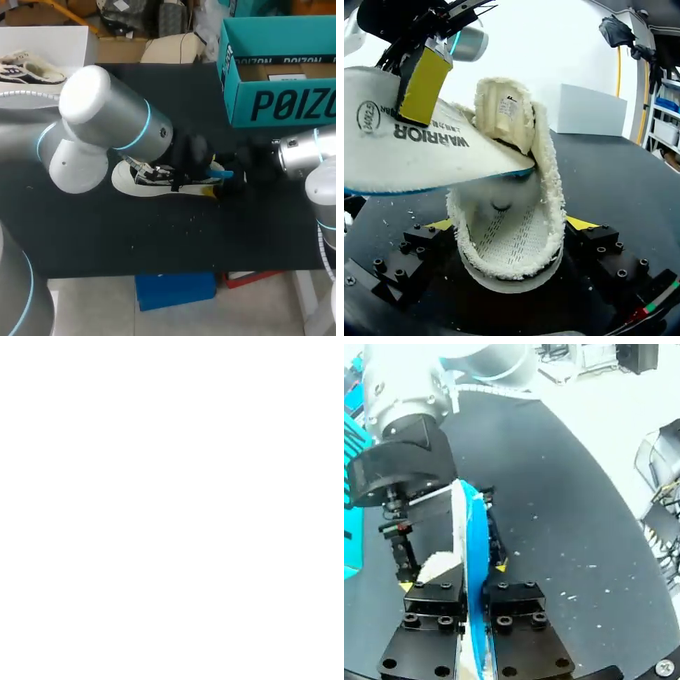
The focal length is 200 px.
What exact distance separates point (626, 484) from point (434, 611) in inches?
39.91

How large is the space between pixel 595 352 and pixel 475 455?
177.1cm

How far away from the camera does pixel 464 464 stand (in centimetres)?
27.9

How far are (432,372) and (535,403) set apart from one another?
0.19 metres

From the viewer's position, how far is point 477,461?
275 millimetres

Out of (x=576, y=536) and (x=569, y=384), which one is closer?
(x=576, y=536)

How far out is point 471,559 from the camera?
9.6 centimetres

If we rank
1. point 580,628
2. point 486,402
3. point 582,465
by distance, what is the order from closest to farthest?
point 580,628, point 582,465, point 486,402

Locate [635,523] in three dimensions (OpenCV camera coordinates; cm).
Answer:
(13.9, 1.6, 18.8)

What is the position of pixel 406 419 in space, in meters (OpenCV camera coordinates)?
(-0.093, -0.084, 0.143)

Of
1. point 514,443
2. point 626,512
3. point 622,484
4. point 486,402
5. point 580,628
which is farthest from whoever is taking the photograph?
point 622,484

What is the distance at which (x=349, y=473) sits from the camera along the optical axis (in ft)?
0.32

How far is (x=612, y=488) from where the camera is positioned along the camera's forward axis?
8.28 inches

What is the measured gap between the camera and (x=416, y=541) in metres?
0.25

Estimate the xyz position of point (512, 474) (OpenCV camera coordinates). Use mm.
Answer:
(1, -49, 251)

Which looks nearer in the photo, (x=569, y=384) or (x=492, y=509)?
(x=492, y=509)

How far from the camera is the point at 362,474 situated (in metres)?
0.10

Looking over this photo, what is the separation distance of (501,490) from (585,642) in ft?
0.67

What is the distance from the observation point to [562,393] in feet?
4.43

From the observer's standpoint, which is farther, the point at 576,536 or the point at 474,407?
the point at 474,407

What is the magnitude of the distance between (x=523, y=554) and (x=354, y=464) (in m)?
0.18

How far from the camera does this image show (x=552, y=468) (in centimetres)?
24.0

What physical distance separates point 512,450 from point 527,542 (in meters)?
0.13
